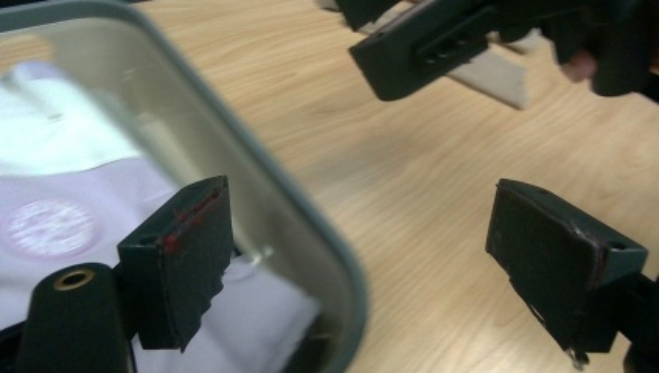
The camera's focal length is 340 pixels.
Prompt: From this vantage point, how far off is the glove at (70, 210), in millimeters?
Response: 146

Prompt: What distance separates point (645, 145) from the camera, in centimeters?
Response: 37.4

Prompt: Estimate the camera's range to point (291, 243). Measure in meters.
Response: 0.162

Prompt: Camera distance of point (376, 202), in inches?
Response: 10.5

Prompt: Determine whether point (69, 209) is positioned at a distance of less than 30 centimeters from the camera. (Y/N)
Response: Y.

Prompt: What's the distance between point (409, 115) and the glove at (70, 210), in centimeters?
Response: 28.5

